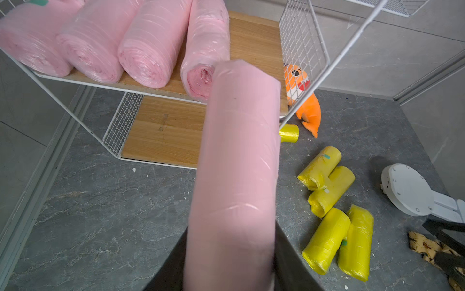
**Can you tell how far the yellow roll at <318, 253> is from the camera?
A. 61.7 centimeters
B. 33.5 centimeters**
B.

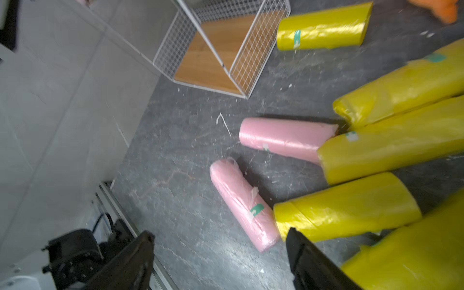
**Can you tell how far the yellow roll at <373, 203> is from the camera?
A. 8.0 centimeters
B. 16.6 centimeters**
B.

